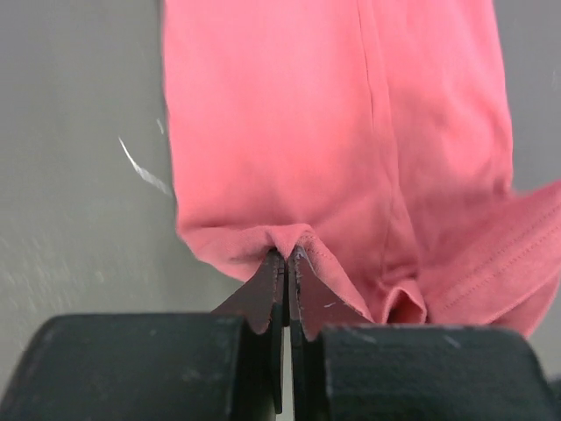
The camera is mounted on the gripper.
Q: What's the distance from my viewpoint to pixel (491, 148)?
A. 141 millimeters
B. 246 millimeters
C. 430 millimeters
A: B. 246 millimeters
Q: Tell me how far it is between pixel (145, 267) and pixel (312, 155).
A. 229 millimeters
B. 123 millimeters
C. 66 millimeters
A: B. 123 millimeters
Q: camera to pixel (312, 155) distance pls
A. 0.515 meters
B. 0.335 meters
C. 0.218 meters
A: C. 0.218 meters
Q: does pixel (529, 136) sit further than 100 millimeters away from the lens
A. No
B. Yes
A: B. Yes
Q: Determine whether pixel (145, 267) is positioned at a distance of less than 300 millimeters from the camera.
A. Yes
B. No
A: A. Yes
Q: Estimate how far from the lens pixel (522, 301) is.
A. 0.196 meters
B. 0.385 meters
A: A. 0.196 meters
